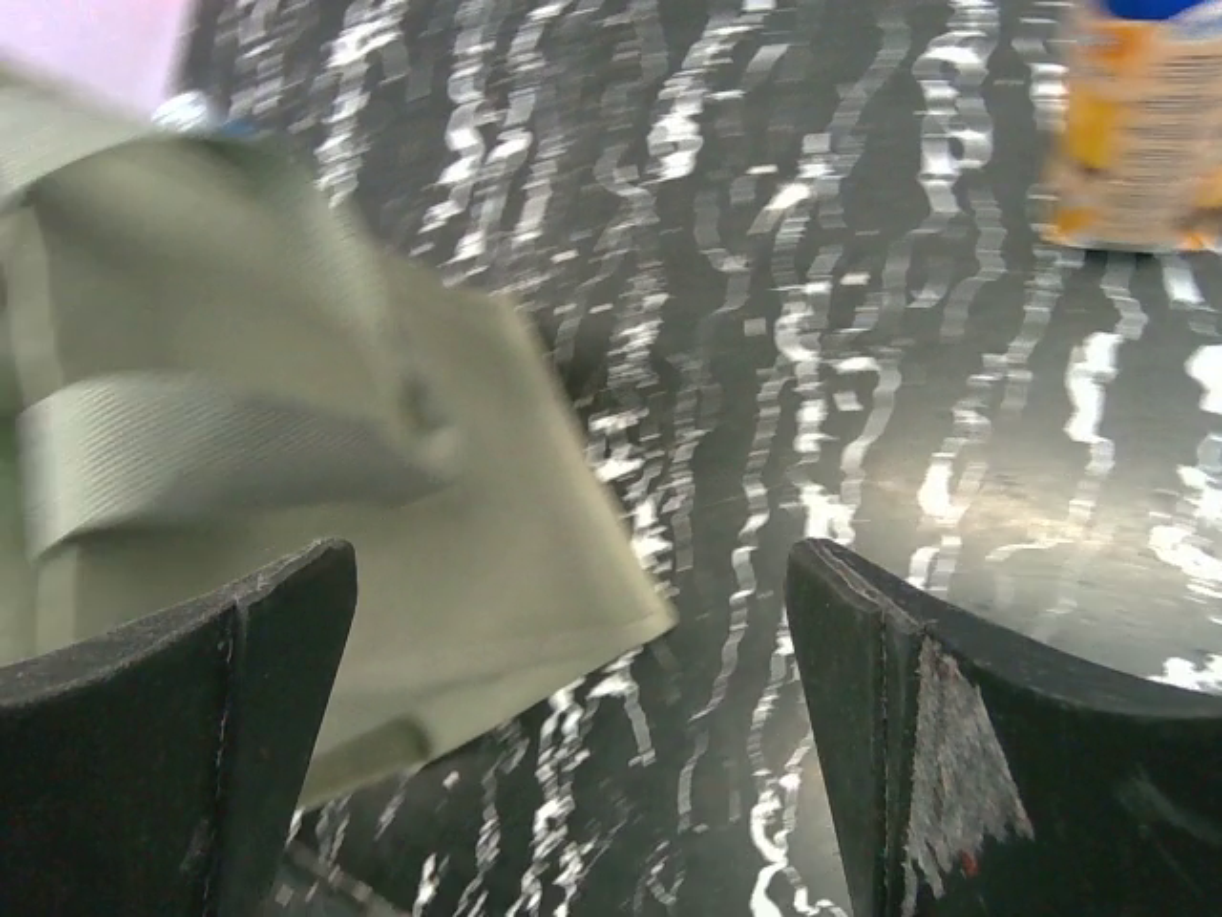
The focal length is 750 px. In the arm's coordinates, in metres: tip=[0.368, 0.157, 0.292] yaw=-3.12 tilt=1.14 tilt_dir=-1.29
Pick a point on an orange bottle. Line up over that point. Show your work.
Orange bottle: at (1146, 134)
Going straight down, the gripper lands at: (840, 588)
Offset right in the image ≈ 0.134 m
Offset up in the image ≈ 0.144 m
Image right, in the arm's axes = (cos(yaw), sin(yaw)) = (cos(-3.12), sin(-3.12)) = (-1.000, -0.022)
Image up, in the arm's axes = (-sin(yaw), cos(yaw)) = (0.022, -1.000)
Move = offset right × image right + offset up × image up = 0.134 × (-1.000, -0.022) + 0.144 × (0.022, -1.000) = (-0.131, -0.147) m
Goal = tip + move = (0.368, 0.157) + (-0.131, -0.147) = (0.237, 0.010) m
Length of the move = √((-0.131)² + (-0.147)²) = 0.197 m
Lined up before the move (within 0.02 m)? 0.197 ≥ 0.02, so no
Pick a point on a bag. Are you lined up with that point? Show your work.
Bag: at (251, 497)
Going straight down, the gripper lands at: (840, 588)
Offset right in the image ≈ -0.125 m
Offset up in the image ≈ 0.022 m
Image right, in the arm's axes = (cos(yaw), sin(yaw)) = (cos(-3.12), sin(-3.12)) = (-1.000, -0.022)
Image up, in the arm's axes = (-sin(yaw), cos(yaw)) = (0.022, -1.000)
Move = offset right × image right + offset up × image up = -0.125 × (-1.000, -0.022) + 0.022 × (0.022, -1.000) = (0.125, -0.019) m
Goal = tip + move = (0.368, 0.157) + (0.125, -0.019) = (0.493, 0.138) m
Length of the move = √(0.125² + (-0.019)²) = 0.126 m
Lined up (within 0.02 m)? 0.126 ≥ 0.02, so no
